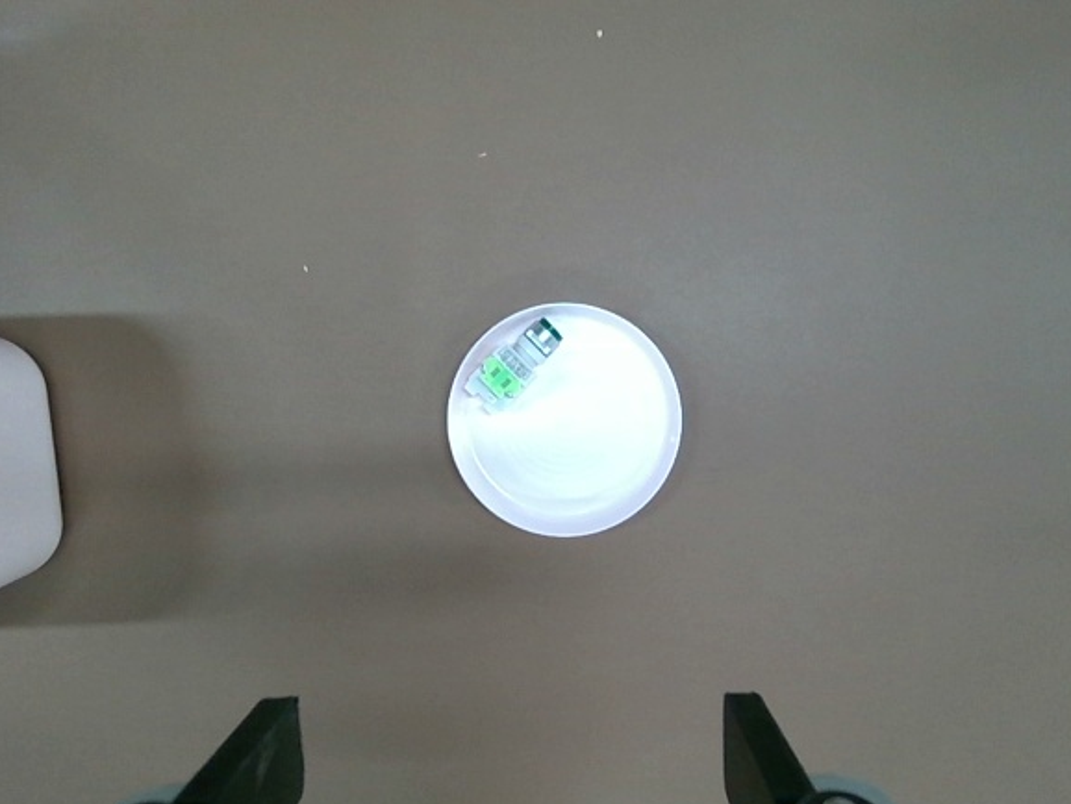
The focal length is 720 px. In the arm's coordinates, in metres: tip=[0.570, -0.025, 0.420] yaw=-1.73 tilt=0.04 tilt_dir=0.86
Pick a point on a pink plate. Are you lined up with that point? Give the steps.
Pink plate: pixel (582, 447)
Where the gripper would land: (561, 472)
Gap right in the picture ≈ 0.017 m
Gap up in the picture ≈ 0.021 m
Picture right, in the arm's axes = (cos(yaw), sin(yaw)) = (cos(-1.73), sin(-1.73)) = (-0.159, -0.987)
Picture up, in the arm's axes = (-sin(yaw), cos(yaw)) = (0.987, -0.159)
Move = gap right × picture right + gap up × picture up = 0.017 × (-0.159, -0.987) + 0.021 × (0.987, -0.159) = (0.018, -0.020) m
New position = tip + move = (0.570, -0.025) + (0.018, -0.020) = (0.588, -0.045) m
Length of the move = √(0.018² + (-0.020)²) = 0.027 m
Lined up (within 0.02 m)? 0.027 ≥ 0.02, so no
